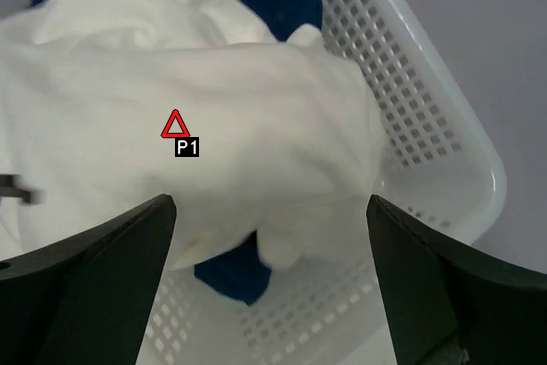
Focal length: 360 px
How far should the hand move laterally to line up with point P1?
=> My estimate is 1.7 inches to the left.
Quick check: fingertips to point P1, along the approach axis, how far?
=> Something like 1.4 inches.
